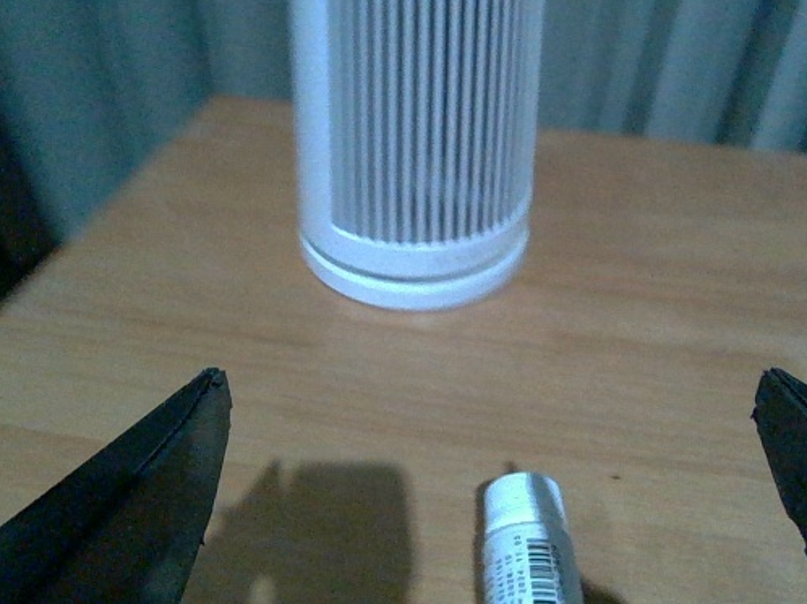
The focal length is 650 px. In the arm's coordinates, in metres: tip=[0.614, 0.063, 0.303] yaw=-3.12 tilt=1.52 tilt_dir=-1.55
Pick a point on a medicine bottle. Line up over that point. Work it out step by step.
Medicine bottle: at (525, 556)
Going straight down, the gripper lands: below the image
Offset right in the image: about 0.022 m
Offset up in the image: about 0.040 m
Image right, in the arm's axes = (cos(yaw), sin(yaw)) = (cos(-3.12), sin(-3.12)) = (-1.000, -0.022)
Image up, in the arm's axes = (-sin(yaw), cos(yaw)) = (0.022, -1.000)
Move = offset right * image right + offset up * image up = 0.022 * (-1.000, -0.022) + 0.040 * (0.022, -1.000) = (-0.021, -0.040) m
Goal = tip + move = (0.614, 0.063) + (-0.021, -0.040) = (0.593, 0.023) m
Distance to move = sqrt((-0.021)^2 + (-0.040)^2) = 0.045 m
Lined up before the move (within 0.02 m)? 0.045 >= 0.02, so no
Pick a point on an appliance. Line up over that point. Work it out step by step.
Appliance: at (414, 94)
Going straight down, the gripper lands: below the image
Offset right in the image: about -0.017 m
Offset up in the image: about 0.179 m
Image right, in the arm's axes = (cos(yaw), sin(yaw)) = (cos(-3.12), sin(-3.12)) = (-1.000, -0.022)
Image up, in the arm's axes = (-sin(yaw), cos(yaw)) = (0.022, -1.000)
Move = offset right * image right + offset up * image up = -0.017 * (-1.000, -0.022) + 0.179 * (0.022, -1.000) = (0.021, -0.179) m
Goal = tip + move = (0.614, 0.063) + (0.021, -0.179) = (0.635, -0.116) m
Distance to move = sqrt(0.021^2 + (-0.179)^2) = 0.180 m
Lined up before the move (within 0.02 m)? 0.180 >= 0.02, so no
